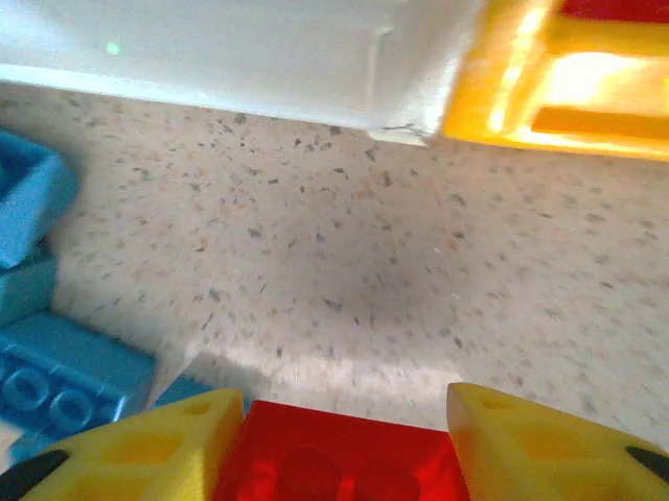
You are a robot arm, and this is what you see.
The red brick at x=345, y=460 sits 80 mm from the camera.
The depth of pixel x=333, y=271 minus the depth of pixel x=555, y=53 comes out to 62 mm.
From the viewpoint of this photo, pixel x=614, y=163 is 114 mm away.
The camera is separated from pixel x=452, y=57 by 72 mm.
The depth of pixel x=15, y=208 is 112 mm.
Relative to the camera, pixel x=75, y=455 sits at a depth of 62 mm.
In camera coordinates, pixel x=532, y=203 has a depth of 119 mm.
